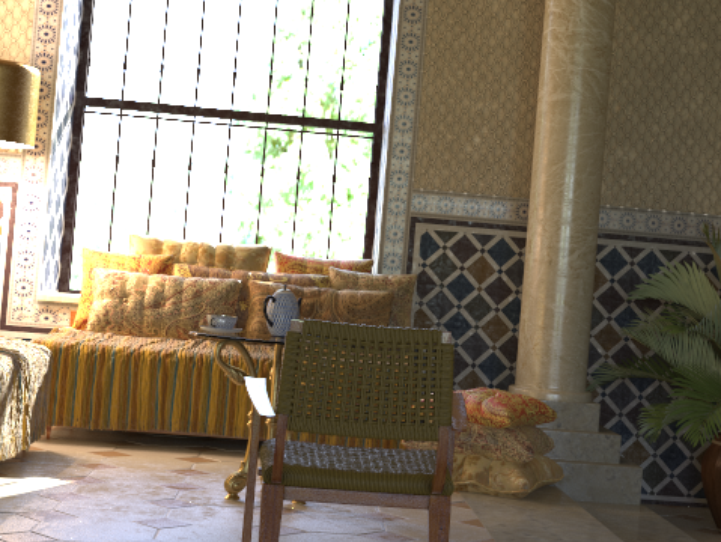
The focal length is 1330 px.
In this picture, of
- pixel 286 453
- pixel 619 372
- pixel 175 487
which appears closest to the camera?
pixel 286 453

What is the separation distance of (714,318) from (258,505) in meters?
4.30

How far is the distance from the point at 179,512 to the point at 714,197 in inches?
240

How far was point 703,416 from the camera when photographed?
9.23m

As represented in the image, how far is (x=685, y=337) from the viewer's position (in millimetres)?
10092

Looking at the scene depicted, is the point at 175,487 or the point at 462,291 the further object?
the point at 462,291

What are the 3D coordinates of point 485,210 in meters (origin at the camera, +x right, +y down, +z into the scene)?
(1.08, -0.53, 11.44)

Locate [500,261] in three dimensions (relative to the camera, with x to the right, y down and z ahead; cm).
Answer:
(121, -9, 1144)

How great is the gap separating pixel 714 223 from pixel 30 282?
587cm

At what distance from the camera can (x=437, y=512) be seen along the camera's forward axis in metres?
5.11

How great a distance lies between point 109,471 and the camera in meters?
8.70

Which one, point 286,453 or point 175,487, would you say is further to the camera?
point 175,487

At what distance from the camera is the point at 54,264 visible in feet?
39.1

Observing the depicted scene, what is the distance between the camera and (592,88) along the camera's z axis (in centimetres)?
1057

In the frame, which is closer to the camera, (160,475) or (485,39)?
(160,475)

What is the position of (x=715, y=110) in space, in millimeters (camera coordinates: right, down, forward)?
(3119, -1407, 11542)

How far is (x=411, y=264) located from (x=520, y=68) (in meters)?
1.94

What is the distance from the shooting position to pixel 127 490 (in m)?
8.07

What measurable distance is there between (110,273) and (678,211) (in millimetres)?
4851

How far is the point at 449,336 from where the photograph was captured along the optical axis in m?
4.98

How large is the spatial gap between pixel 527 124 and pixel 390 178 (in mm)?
1282

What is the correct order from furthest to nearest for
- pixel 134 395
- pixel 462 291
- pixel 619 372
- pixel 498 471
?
1. pixel 462 291
2. pixel 619 372
3. pixel 134 395
4. pixel 498 471

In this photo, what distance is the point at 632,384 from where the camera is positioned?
11498 millimetres
